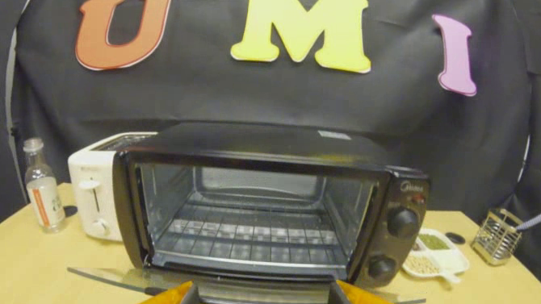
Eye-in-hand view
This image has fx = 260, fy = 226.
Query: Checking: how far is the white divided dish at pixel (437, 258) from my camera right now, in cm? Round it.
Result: 34 centimeters
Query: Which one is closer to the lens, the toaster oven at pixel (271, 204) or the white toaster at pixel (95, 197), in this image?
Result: the white toaster
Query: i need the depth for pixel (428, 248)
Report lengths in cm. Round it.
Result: 38 centimeters
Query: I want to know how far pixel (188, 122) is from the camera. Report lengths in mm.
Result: 618 millimeters
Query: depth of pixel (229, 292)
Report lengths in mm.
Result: 268 millimeters
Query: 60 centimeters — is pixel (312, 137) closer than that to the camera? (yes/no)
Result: yes
